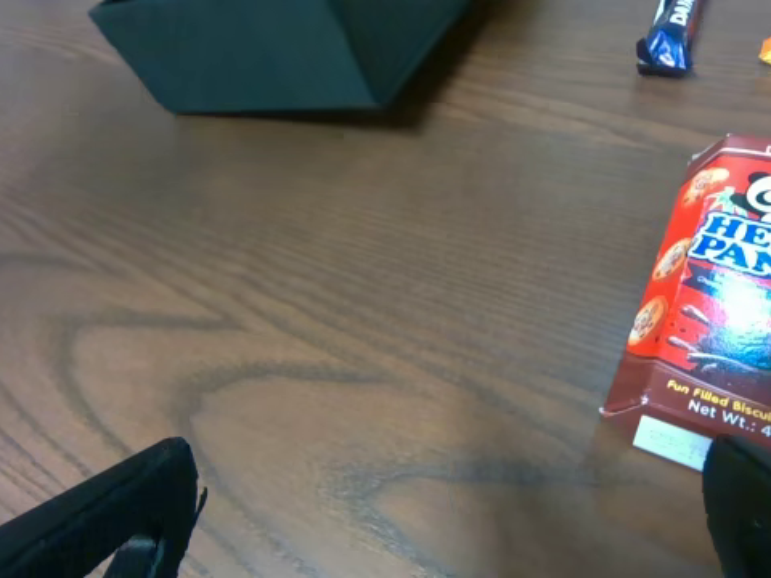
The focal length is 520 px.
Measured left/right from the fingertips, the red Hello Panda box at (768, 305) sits 11.1 centimeters to the right.
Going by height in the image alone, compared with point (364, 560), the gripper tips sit higher.
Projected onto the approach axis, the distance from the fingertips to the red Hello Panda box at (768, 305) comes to 8.6 centimeters.
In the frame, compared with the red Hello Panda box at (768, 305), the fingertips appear lower.
